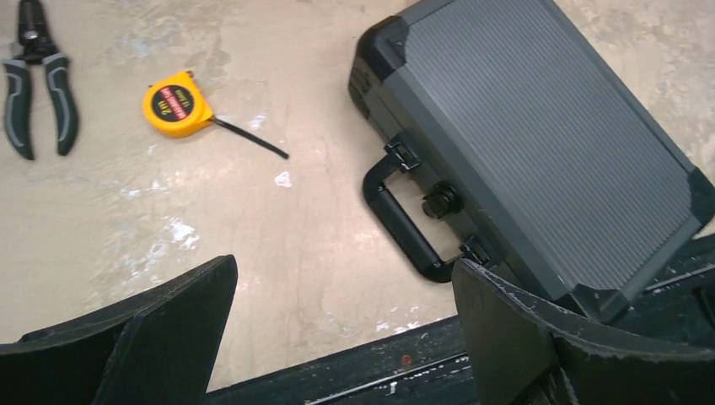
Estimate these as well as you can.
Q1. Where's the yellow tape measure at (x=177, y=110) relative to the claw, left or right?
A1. Left

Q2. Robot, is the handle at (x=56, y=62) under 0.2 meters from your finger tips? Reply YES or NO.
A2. NO

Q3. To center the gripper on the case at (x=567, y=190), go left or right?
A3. Right

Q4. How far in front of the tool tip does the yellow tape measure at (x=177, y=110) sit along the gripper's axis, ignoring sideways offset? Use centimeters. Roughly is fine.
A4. Approximately 22 centimeters

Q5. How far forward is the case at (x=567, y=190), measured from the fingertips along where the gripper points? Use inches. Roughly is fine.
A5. Approximately 6 inches

